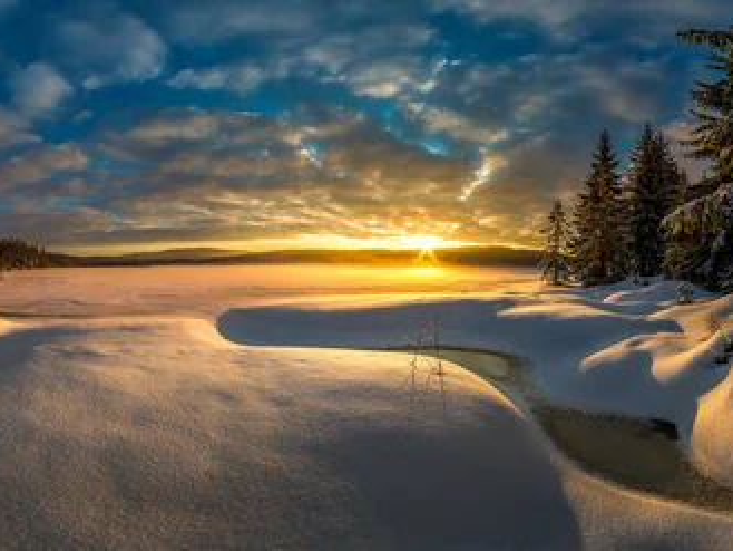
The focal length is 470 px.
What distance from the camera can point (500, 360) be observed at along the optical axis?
15.4m

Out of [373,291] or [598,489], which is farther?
[373,291]

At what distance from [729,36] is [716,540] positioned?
7.38 metres

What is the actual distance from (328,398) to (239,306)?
1616cm

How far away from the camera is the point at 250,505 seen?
5492 mm

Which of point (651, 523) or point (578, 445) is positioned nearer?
point (651, 523)

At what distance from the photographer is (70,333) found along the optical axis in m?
13.4

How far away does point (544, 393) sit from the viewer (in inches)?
463

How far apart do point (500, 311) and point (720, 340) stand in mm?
9782

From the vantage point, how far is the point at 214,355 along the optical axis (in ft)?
36.4

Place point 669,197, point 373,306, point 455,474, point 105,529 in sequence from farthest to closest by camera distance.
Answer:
1. point 669,197
2. point 373,306
3. point 455,474
4. point 105,529

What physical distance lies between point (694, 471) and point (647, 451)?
2.66ft

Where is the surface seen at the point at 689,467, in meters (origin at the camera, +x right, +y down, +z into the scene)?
(5.21, 3.10, 7.67)

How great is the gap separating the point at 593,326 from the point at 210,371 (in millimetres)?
12516

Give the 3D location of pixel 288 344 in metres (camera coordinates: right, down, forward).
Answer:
(-2.84, 2.51, 17.12)

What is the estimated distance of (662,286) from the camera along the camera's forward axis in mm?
25187

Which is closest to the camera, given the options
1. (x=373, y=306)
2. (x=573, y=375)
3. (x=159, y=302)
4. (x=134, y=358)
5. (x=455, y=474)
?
(x=455, y=474)

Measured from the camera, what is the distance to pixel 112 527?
16.8 ft

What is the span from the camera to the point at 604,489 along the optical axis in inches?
262

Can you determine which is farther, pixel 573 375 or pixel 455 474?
pixel 573 375

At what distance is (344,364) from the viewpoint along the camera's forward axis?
1055 centimetres

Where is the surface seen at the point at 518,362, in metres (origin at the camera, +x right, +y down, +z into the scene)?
(4.81, 2.78, 15.09)

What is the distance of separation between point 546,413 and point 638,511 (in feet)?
14.0
